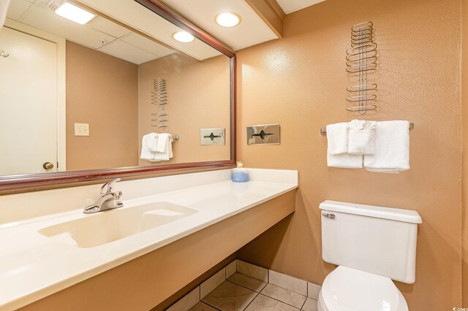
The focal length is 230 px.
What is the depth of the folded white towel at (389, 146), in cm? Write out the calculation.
Edges: (387, 120), (387, 173)
Real span ≈ 29.1 cm
Span in the image = 173 - 120 = 53 px
Distance from the camera = focal length · real span / span in the image = 230 · 29.1 / 53 = 126.3 cm
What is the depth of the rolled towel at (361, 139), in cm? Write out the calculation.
Edges: (361, 120), (361, 155)
Real span ≈ 20.2 cm
Span in the image = 155 - 120 = 35 px
Distance from the camera = focal length · real span / span in the image = 230 · 20.2 / 35 = 132.7 cm
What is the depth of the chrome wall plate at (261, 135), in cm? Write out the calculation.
Edges: (246, 134), (280, 134)
Real span ≈ 27.9 cm
Span in the image = 280 - 246 = 34 px
Distance from the camera = focal length · real span / span in the image = 230 · 27.9 / 34 = 188.7 cm
